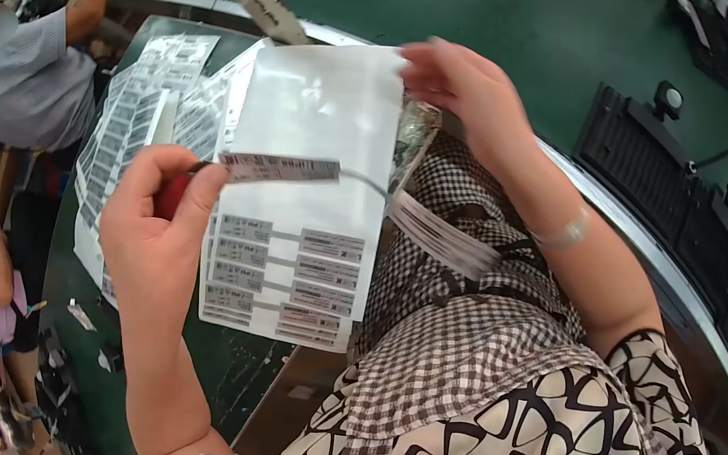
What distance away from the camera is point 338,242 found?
1.092 feet

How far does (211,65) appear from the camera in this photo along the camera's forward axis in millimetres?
395

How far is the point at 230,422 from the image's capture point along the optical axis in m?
0.35

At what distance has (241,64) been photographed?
1.235ft

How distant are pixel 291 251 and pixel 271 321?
83mm

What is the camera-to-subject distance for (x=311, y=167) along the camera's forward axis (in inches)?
6.96

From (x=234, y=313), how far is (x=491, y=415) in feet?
0.99

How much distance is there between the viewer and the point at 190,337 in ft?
1.21

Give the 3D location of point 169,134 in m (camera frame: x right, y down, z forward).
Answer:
(-0.264, -0.136, 0.386)

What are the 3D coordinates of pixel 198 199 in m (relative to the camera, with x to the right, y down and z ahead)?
(-0.091, -0.017, 0.165)

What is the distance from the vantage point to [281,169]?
0.18 metres

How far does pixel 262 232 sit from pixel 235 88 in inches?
7.72

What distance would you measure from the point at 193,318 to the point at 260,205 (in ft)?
0.57

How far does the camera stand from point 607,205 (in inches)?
12.26

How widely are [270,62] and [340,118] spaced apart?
0.424ft

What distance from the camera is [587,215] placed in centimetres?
22.1

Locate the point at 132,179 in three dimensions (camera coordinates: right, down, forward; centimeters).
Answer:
(-12.0, -2.8, 14.0)
